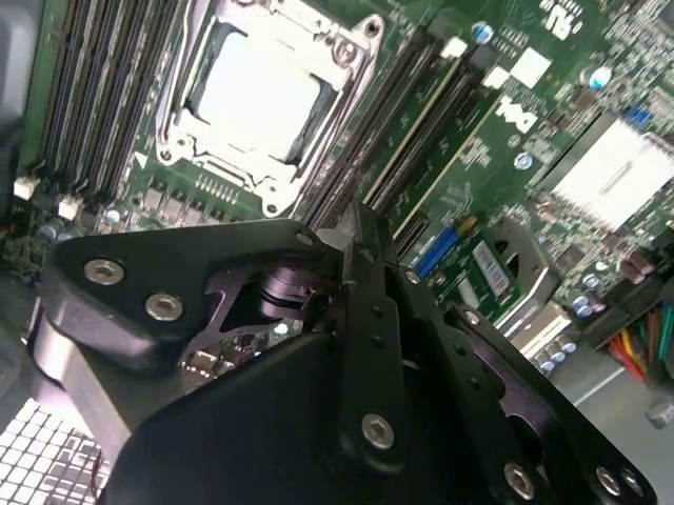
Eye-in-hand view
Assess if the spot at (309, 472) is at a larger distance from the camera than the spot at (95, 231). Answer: No.
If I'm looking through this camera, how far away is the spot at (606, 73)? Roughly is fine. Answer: Depth: 17 cm.
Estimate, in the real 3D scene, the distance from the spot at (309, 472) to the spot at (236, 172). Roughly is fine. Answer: I'd say 16 cm.
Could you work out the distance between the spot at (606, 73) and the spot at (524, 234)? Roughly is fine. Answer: That's roughly 7 cm.
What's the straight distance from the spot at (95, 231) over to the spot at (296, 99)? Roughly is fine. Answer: ~13 cm
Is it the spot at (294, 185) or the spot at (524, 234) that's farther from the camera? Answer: The farther one is the spot at (294, 185).
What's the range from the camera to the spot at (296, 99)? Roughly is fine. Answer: It's about 18 cm away.
